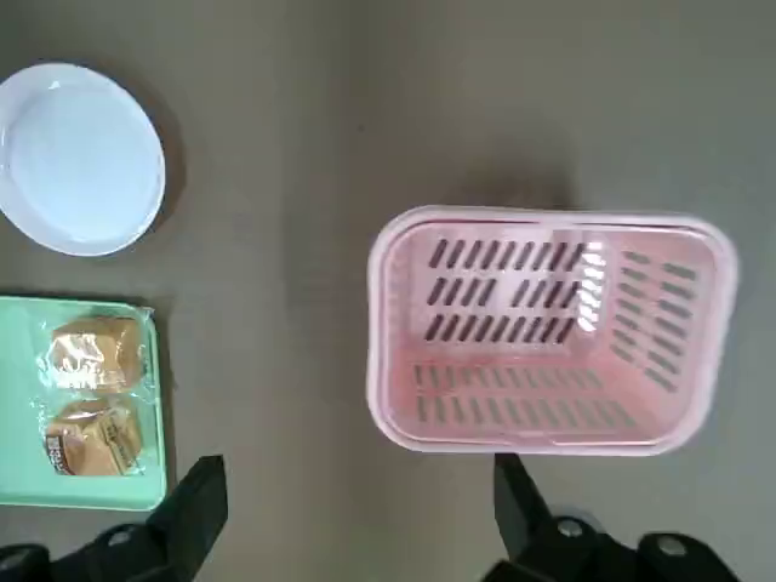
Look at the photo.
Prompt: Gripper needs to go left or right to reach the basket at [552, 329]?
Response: Right.

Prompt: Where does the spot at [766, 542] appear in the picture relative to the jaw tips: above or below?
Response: Below.

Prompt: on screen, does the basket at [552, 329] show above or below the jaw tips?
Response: Above.

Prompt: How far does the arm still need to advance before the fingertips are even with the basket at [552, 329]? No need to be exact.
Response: 36cm.

